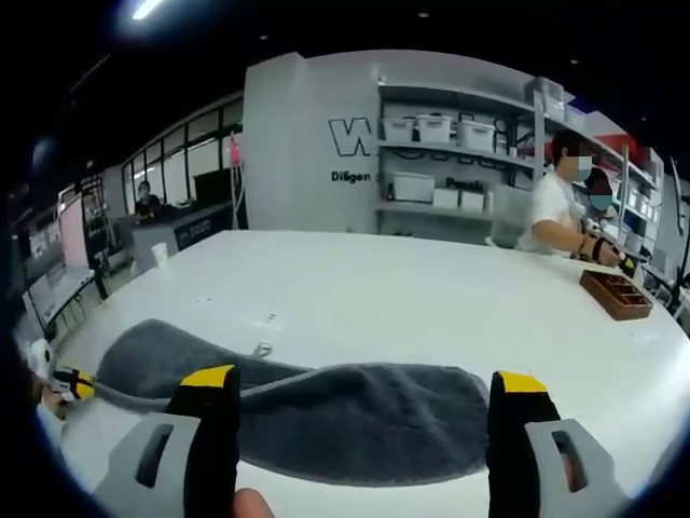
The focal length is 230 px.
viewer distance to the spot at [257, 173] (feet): 8.1
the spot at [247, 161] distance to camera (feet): 7.8
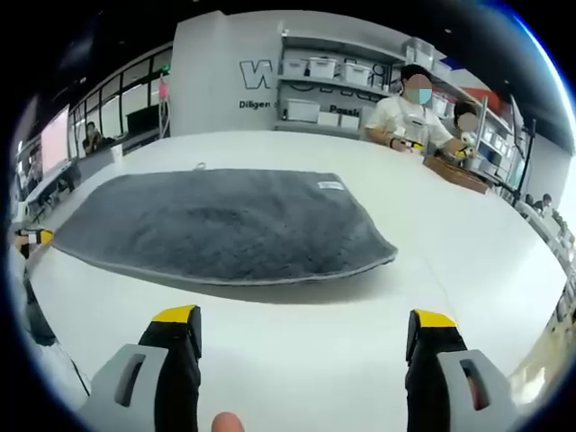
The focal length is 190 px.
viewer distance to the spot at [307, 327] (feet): 0.5
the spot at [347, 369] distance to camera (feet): 0.4
